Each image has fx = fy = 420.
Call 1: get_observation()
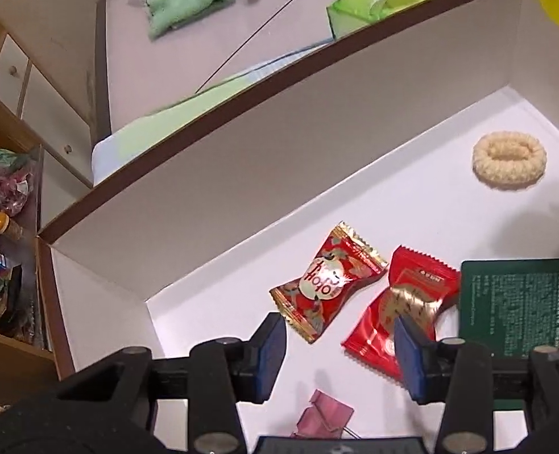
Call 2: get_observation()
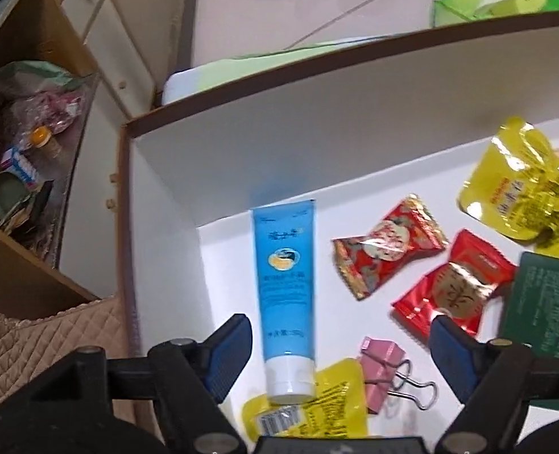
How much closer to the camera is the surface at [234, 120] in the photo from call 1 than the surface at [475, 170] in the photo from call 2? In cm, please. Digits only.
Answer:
5.8
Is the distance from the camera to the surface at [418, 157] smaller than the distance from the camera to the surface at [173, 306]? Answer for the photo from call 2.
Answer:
No.
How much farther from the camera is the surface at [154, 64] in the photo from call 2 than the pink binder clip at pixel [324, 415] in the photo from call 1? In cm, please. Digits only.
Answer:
113.5
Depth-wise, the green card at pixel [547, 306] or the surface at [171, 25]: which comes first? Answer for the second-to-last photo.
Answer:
green card at pixel [547, 306]
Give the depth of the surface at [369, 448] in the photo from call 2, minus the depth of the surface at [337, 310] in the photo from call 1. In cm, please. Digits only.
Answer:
-20.2
